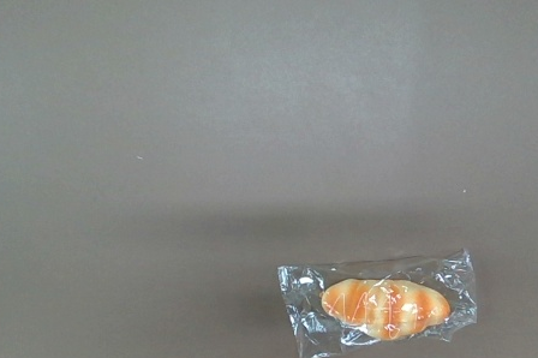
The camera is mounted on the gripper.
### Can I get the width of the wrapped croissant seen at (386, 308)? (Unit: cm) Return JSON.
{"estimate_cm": 8.1}

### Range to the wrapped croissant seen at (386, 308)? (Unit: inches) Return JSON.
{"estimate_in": 18.5}

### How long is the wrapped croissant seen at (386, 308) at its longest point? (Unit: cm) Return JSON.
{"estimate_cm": 20.2}

